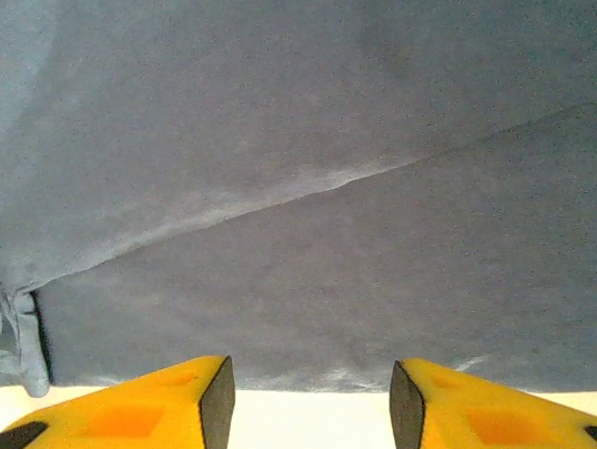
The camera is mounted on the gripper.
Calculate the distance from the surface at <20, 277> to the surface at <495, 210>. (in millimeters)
Roughly 270 millimeters in a straight line.

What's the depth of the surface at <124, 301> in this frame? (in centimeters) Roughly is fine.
It's roughly 24 centimeters from the lens.

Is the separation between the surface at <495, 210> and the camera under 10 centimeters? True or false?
False.

